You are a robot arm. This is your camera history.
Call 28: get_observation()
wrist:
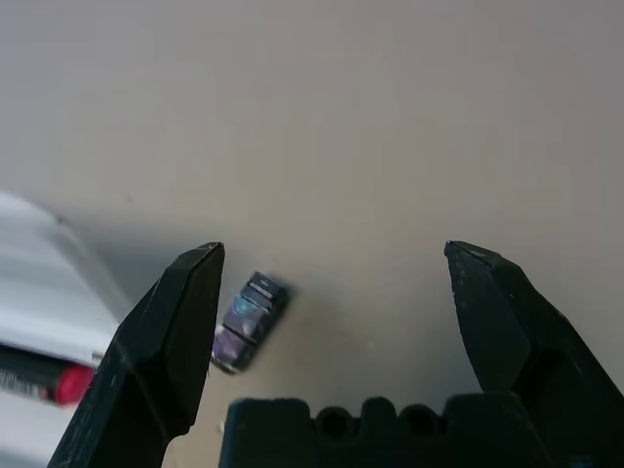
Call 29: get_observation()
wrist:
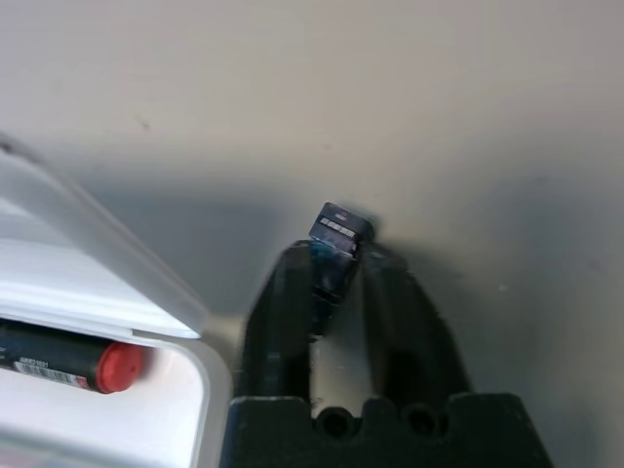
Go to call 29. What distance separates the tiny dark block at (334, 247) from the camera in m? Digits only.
0.122
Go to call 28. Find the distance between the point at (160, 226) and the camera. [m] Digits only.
0.207
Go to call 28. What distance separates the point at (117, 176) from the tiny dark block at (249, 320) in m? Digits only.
0.124
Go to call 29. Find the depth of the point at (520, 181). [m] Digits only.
0.124
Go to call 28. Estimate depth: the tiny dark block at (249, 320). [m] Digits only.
0.166
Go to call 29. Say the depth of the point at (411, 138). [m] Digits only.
0.136
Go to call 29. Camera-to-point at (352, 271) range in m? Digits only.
0.123
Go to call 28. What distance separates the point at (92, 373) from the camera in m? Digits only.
0.166
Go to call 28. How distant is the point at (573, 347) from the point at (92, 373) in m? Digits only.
0.177
